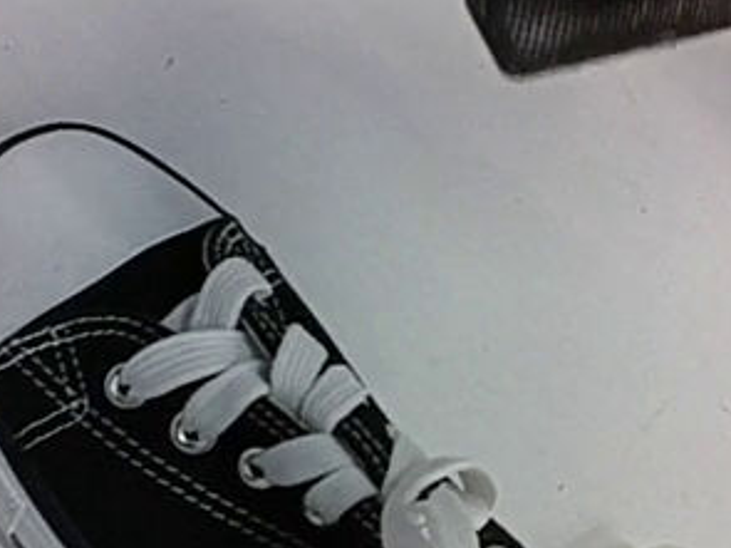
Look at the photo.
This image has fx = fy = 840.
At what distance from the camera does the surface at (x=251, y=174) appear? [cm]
Somewhere near 26.8 cm.
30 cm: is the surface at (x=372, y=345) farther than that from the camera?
no
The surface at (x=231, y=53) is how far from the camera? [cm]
I'd estimate 29.8 cm.
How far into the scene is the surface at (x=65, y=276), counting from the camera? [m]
0.178 m.
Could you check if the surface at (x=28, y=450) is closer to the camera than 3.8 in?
no
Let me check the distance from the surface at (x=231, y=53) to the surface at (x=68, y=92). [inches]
I'd say 2.6 in.
